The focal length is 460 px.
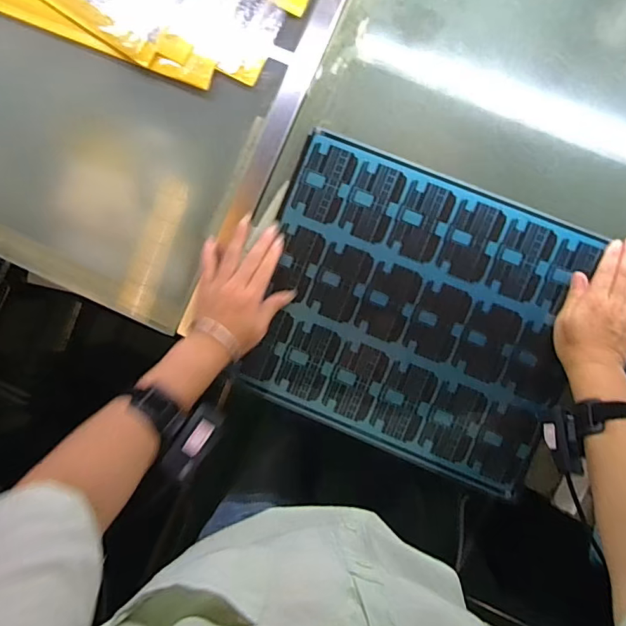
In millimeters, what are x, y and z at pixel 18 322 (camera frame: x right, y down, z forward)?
(-759, 24, 1204)

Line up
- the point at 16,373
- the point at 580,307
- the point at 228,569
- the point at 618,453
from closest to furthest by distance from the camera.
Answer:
the point at 228,569 → the point at 618,453 → the point at 580,307 → the point at 16,373

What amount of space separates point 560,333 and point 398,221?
227mm

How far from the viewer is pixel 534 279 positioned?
1.793 ft

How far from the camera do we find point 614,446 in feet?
1.342

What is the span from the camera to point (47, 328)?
1.266m

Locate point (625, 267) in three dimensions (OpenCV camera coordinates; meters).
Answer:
(0.353, -0.051, 0.515)

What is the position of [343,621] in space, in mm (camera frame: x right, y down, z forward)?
(18, 178, 269)

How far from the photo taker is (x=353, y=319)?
0.570 metres

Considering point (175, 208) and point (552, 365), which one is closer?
point (552, 365)

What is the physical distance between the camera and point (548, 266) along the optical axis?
1.785ft

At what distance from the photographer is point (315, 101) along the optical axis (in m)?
0.564

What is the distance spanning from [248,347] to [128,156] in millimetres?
318

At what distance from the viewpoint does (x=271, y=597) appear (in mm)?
276

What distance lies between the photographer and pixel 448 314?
1.832ft

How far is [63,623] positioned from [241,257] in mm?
378

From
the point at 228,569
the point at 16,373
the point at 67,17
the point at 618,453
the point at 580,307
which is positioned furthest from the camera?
the point at 16,373

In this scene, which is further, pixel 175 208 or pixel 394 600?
pixel 175 208

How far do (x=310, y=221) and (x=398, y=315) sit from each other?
6.25 inches

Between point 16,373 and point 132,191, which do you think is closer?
point 132,191

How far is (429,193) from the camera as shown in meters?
0.552

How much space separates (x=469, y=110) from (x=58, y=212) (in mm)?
549

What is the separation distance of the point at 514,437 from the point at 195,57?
0.605m
